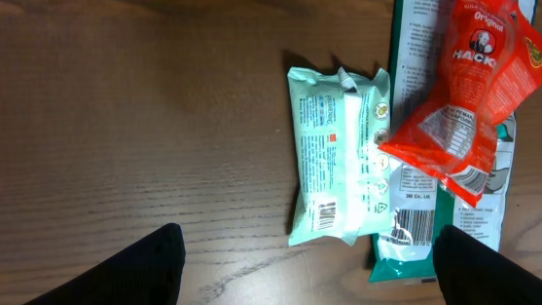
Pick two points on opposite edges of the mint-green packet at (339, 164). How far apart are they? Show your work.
Physical size ≈ 12.7 cm
Edges: (338, 71), (340, 238)
Size in pixels = sqrt((340 - 338)^2 + (238 - 71)^2) = 167 px
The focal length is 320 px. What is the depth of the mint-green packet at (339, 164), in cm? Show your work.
Depth = focal length * physical size / size in pixels = 320 * 12.7 / 167 = 24.3 cm
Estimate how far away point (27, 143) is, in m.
0.194
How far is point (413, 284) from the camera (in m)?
0.289
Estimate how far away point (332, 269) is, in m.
0.264
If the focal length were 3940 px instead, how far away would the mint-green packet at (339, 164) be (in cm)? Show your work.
Depth = focal length * physical size / size in pixels = 3940 * 12.7 / 167 = 299.6 cm
